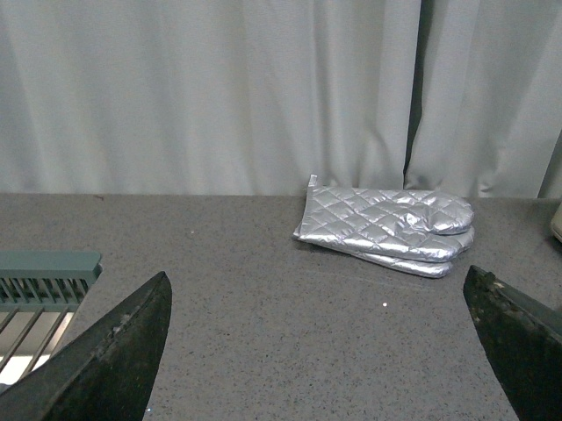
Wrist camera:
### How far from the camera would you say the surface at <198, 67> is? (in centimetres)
53.0 cm or so.

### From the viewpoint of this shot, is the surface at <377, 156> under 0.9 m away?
Yes.

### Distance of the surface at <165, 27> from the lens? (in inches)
Maybe 19.7 in.

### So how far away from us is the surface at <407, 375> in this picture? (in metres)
Its depth is about 0.352 m.

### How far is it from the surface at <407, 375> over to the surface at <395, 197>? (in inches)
About 11.6 in, straight-line.

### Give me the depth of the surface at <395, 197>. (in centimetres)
That's 56.8 cm.

